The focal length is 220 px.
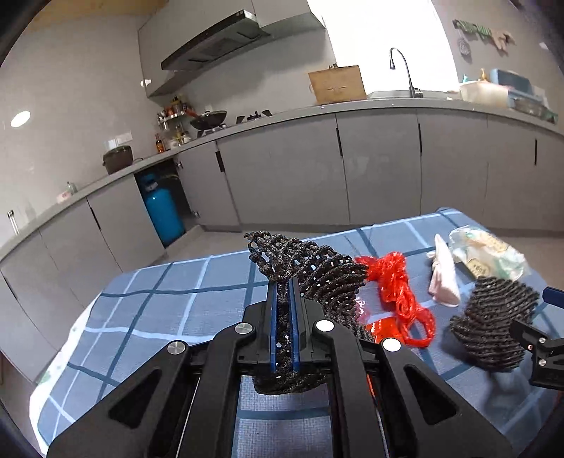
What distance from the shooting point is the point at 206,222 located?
1.80 meters

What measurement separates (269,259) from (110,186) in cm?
147.7

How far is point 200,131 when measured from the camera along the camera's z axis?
160.2cm

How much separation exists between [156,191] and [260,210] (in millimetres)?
895

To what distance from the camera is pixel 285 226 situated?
148.0 centimetres

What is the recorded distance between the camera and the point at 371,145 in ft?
3.20

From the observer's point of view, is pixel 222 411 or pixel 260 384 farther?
pixel 260 384

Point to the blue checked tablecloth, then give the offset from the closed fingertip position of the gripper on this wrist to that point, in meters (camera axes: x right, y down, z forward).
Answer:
[169, 307], offset (-0.192, 0.098, 0.200)

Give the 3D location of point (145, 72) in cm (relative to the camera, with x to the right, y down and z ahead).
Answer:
(-139.7, -165.6, 148.5)

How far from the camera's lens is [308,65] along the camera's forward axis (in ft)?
4.29

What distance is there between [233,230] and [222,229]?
0.405 feet

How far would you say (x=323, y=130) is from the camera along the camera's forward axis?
1044 mm

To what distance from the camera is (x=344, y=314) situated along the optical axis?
13.7 centimetres

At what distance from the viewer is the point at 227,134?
1.28 metres

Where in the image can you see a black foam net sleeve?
(310,271)

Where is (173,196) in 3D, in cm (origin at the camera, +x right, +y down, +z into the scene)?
(-94.6, -31.3, 176.5)

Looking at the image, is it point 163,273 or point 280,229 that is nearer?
point 163,273

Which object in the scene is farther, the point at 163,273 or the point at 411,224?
the point at 163,273

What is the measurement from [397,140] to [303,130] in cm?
50.1
